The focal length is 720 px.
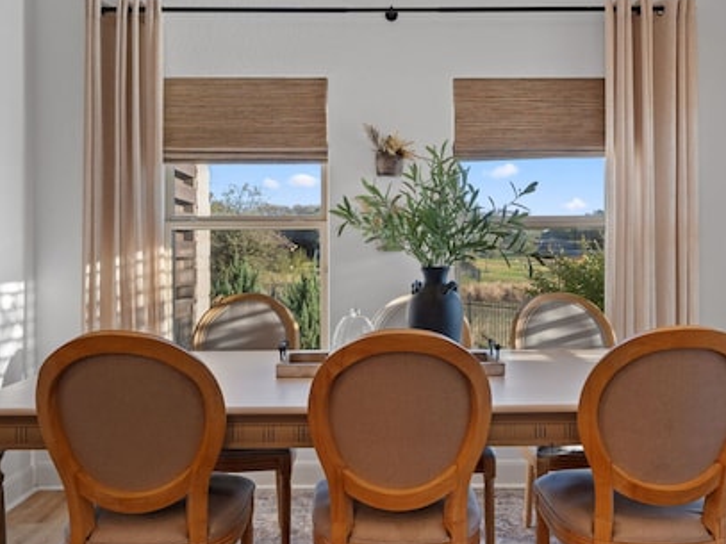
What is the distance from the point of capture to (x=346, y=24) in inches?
144

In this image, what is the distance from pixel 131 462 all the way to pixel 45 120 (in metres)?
2.46

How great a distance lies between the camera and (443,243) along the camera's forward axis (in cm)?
240

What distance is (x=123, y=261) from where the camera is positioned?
11.8 ft

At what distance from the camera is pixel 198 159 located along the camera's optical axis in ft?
12.2

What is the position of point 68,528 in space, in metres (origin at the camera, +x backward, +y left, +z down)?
(-1.90, 0.77, 0.67)

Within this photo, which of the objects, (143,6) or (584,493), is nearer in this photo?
(584,493)

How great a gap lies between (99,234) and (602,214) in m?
2.56

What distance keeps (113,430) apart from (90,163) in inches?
83.7

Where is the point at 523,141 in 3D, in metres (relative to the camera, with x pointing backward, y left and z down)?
(-3.66, -0.83, -0.67)

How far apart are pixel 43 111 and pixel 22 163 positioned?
0.99 feet

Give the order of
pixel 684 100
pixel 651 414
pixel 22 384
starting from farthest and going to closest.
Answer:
1. pixel 684 100
2. pixel 22 384
3. pixel 651 414

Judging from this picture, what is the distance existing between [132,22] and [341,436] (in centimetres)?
267

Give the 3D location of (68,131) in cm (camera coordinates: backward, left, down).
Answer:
(-368, 150, -72)

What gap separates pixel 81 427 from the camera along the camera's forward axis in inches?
70.8

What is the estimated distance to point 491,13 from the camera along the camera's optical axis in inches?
143

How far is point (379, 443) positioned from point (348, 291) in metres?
1.95

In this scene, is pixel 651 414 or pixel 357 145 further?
pixel 357 145

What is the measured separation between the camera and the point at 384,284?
3.70 meters

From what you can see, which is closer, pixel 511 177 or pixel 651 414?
pixel 651 414

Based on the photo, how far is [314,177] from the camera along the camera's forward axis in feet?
12.3

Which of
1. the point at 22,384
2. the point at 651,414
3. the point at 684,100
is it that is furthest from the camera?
the point at 684,100

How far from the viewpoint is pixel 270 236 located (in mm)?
3798
